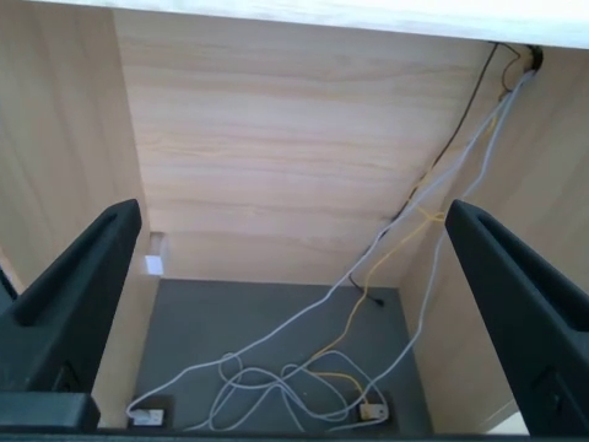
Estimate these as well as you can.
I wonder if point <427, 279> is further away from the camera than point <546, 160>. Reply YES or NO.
YES
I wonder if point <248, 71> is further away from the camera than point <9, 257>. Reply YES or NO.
YES
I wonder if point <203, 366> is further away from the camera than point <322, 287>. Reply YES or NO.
NO
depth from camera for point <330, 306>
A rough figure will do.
122 cm
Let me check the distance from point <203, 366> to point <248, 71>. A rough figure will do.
74 cm
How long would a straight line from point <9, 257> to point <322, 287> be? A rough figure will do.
92 cm
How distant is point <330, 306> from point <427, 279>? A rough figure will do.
29 cm
